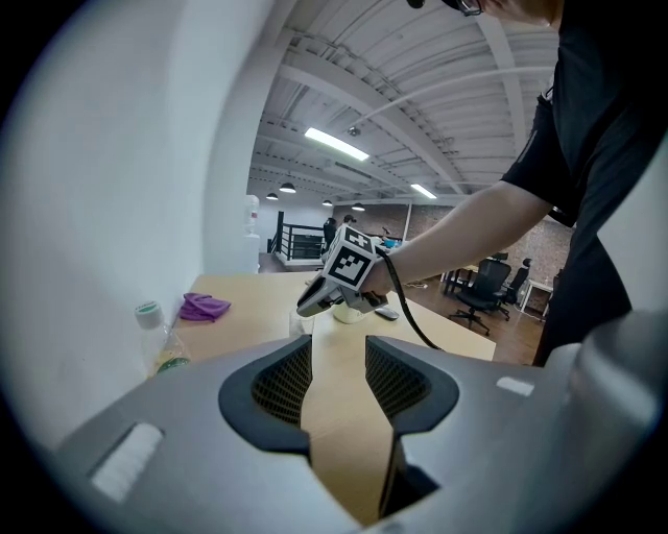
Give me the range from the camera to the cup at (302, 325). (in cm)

approximately 32.3 cm

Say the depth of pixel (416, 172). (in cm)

approximately 361.8 cm

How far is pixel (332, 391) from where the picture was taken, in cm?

approximately 27.6 cm

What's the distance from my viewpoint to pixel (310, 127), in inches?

approximately 68.0 in

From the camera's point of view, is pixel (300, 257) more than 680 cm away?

no

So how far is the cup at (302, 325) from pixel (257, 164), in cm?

approximately 528.5 cm

